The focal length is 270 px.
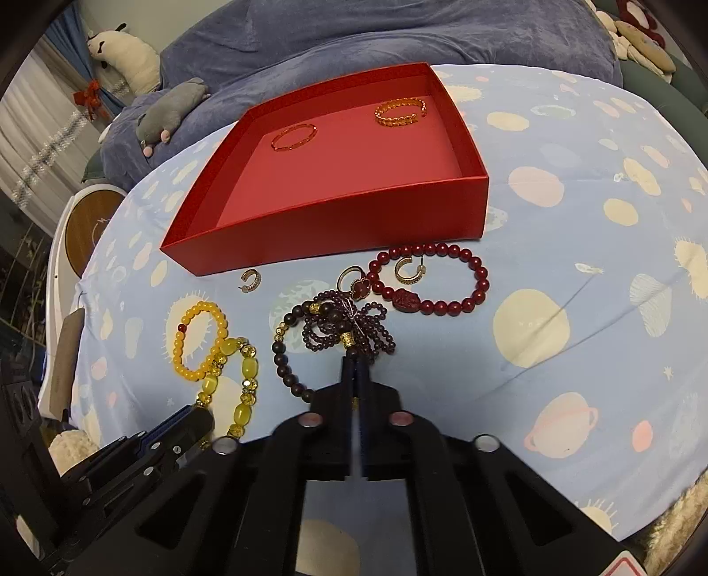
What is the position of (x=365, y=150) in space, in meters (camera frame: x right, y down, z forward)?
(0.010, -0.139, 0.233)

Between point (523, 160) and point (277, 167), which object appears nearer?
point (523, 160)

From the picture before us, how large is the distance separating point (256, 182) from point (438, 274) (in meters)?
0.218

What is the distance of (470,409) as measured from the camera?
0.389 ft

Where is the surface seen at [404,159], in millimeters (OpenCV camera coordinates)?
(42, -118, 211)

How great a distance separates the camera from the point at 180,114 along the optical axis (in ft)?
2.615

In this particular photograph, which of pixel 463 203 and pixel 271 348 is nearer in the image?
pixel 463 203

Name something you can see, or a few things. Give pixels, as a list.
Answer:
- ring [350, 277]
- dark bead string [336, 332]

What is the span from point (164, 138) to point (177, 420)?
1.169 m

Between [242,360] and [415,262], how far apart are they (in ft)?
0.426

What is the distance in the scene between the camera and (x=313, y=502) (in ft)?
0.383

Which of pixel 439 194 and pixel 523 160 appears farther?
pixel 523 160

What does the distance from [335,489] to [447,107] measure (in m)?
0.281

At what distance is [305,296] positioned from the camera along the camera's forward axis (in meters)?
0.179

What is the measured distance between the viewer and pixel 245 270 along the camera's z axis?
0.201 m

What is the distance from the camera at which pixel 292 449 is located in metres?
0.063

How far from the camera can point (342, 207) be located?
0.463 feet

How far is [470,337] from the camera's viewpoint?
0.135 meters
